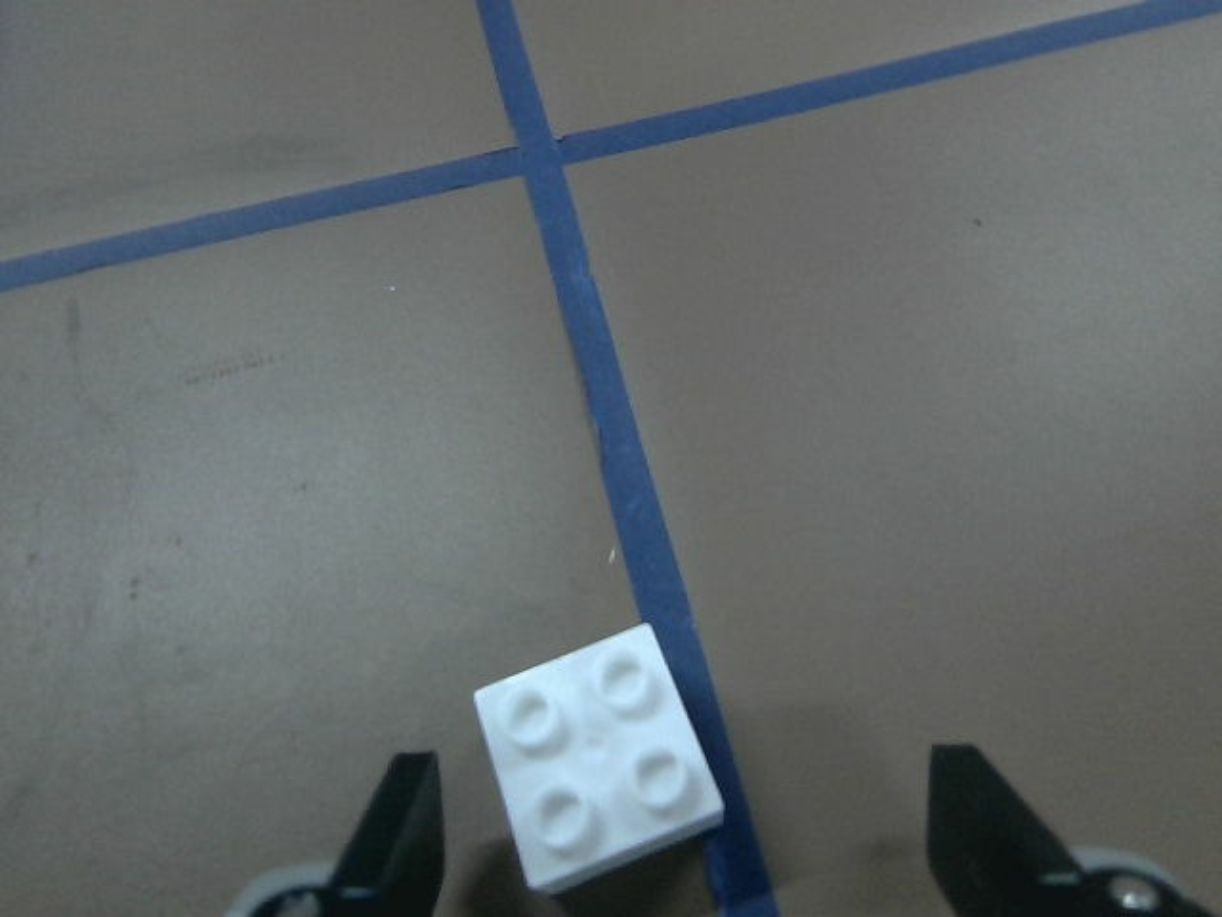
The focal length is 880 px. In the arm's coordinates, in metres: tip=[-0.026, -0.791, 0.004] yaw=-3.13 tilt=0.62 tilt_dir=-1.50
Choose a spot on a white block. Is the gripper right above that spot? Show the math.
White block: at (604, 778)
Going straight down, the gripper lands at: (682, 784)
Error right in the picture ~ -0.012 m
Error up in the picture ~ -0.004 m
Picture right, in the arm's axes = (cos(yaw), sin(yaw)) = (cos(-3.13), sin(-3.13)) = (-1.000, -0.012)
Picture up, in the arm's axes = (-sin(yaw), cos(yaw)) = (0.012, -1.000)
Move = error right * picture right + error up * picture up = -0.012 * (-1.000, -0.012) + (-0.004) * (0.012, -1.000) = (0.012, 0.004) m
Target = tip + move = (-0.026, -0.791) + (0.012, 0.004) = (-0.014, -0.787) m
Length of the move = sqrt(0.012**2 + 0.004**2) = 0.013 m
Lined up (within 0.02 m)? 0.013 < 0.02, so yes
